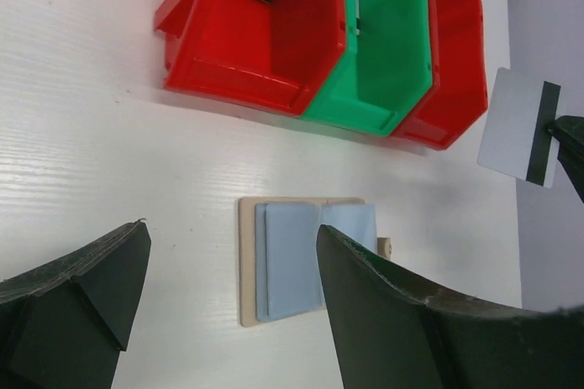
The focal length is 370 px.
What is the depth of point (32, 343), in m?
0.069
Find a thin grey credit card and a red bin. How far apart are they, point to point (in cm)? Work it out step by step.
Thin grey credit card: at (518, 145), depth ≈ 26.6 cm
Red bin: at (256, 50), depth ≈ 31.8 cm
Difference in the image plane ≈ 21.1 cm
Depth difference = 31.8 − 26.6 = 5.2 cm
Straight-line distance = √(difference in the image plane² + depth difference²) = √(21.1² + 5.2²) = 21.7 cm
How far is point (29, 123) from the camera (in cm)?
21.6
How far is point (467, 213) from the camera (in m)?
0.526
